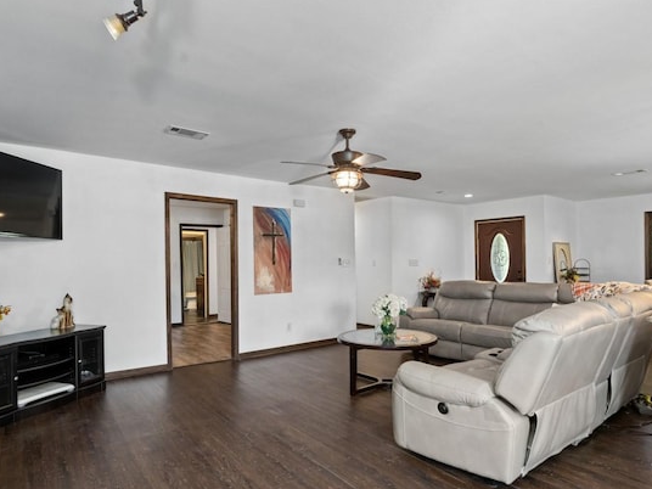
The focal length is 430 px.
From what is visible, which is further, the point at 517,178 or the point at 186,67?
the point at 517,178

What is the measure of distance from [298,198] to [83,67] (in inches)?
162

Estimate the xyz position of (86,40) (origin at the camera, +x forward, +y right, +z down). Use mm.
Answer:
(2223, -1254, -1069)

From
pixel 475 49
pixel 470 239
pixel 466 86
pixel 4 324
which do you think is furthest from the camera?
pixel 470 239

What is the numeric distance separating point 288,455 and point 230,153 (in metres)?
3.05

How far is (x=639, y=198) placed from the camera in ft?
26.3

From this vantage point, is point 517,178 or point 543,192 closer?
point 517,178

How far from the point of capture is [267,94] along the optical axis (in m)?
2.97

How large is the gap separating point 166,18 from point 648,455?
3852 millimetres

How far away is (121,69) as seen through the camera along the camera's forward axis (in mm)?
2569

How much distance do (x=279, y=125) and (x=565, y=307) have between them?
99.9 inches

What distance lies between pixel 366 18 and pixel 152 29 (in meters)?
1.07

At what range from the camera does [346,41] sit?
228 centimetres

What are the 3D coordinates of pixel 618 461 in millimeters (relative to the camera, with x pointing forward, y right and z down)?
(2742, 1847, 1372)

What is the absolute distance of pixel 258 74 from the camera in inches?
105

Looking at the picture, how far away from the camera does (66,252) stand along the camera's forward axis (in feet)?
14.7

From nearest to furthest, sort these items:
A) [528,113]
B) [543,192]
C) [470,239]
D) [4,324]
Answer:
[528,113] < [4,324] < [543,192] < [470,239]

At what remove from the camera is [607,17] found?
208 cm

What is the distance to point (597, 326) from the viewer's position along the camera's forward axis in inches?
102

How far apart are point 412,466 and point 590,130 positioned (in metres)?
3.30

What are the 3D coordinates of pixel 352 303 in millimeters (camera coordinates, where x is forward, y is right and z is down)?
(7112, 431, 977)

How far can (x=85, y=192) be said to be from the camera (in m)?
4.62

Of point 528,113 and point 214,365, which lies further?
point 214,365
